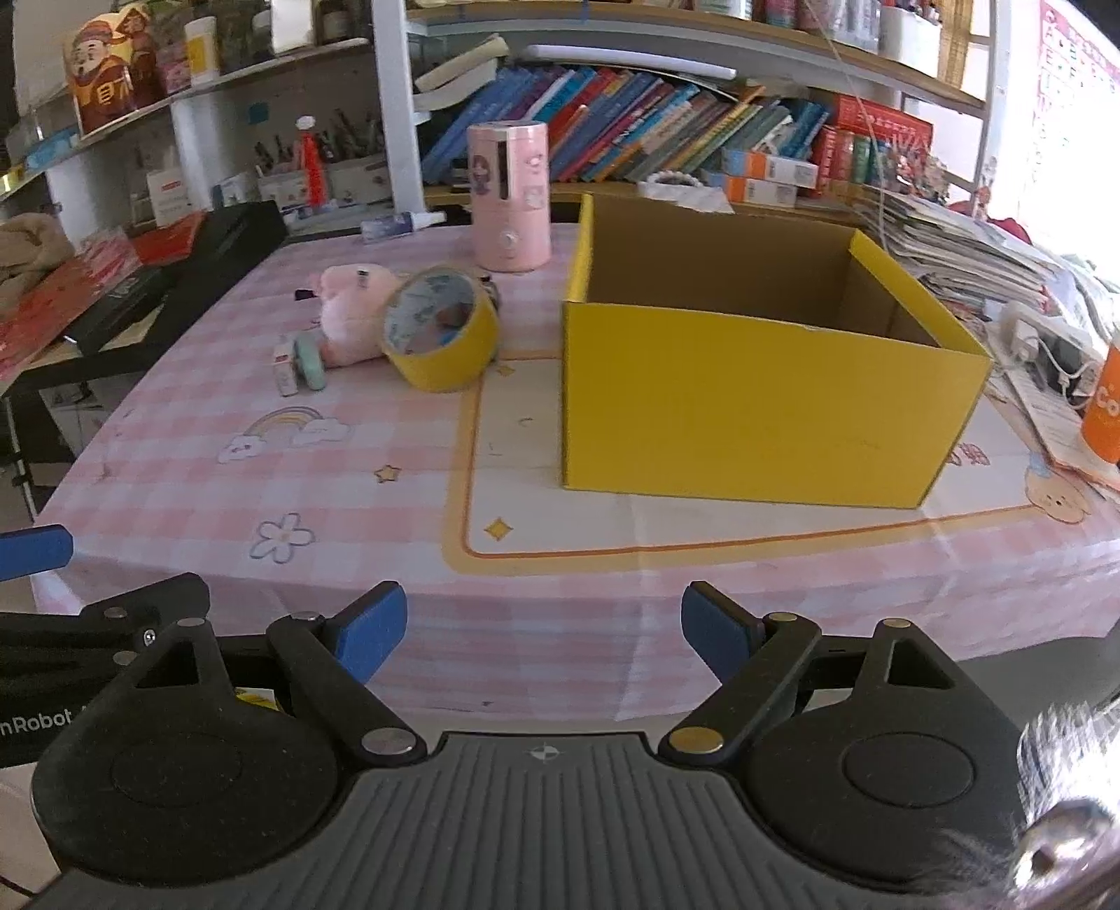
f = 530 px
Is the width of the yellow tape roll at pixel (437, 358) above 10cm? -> No.
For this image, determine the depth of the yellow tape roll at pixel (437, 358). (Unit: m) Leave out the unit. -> 0.349
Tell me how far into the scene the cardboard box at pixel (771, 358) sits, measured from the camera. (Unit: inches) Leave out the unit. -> 9.0
